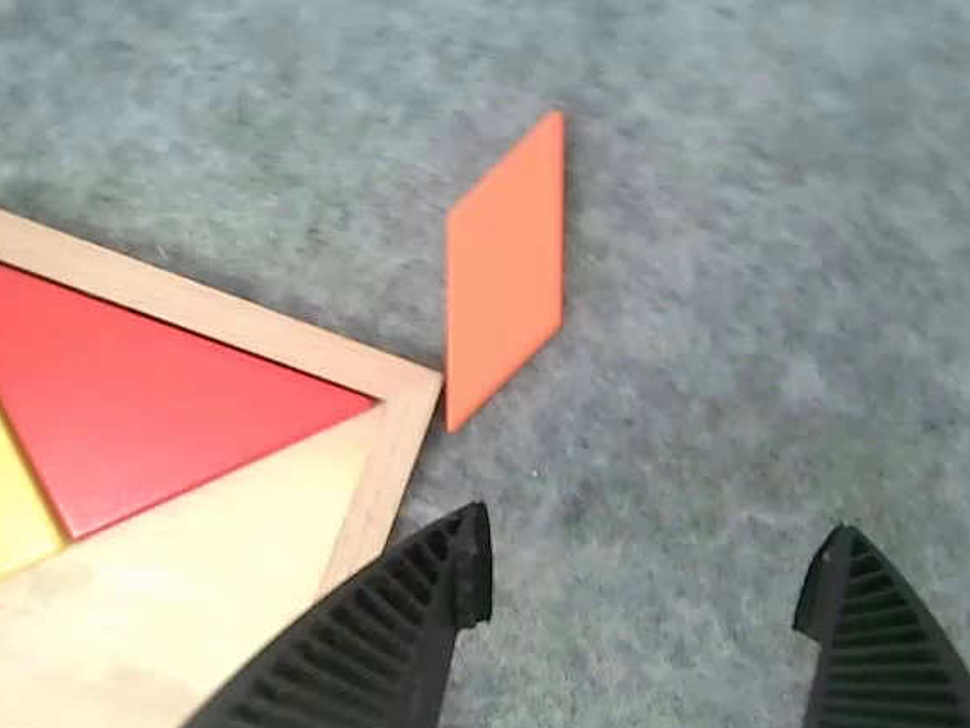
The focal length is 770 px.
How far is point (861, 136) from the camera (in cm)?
18.9
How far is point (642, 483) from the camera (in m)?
0.188
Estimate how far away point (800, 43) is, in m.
0.187
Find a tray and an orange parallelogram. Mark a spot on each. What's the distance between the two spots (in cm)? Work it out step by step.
Tray: pixel (387, 456), depth ≈ 17.5 cm
Orange parallelogram: pixel (504, 274), depth ≈ 17.6 cm
Offset across the image ≈ 4.9 cm
Depth offset = 17.6 − 17.5 = 0.1 cm
Total distance = √(offset across the image² + depth offset²) = √(4.9² + 0.1²) = 4.9 cm
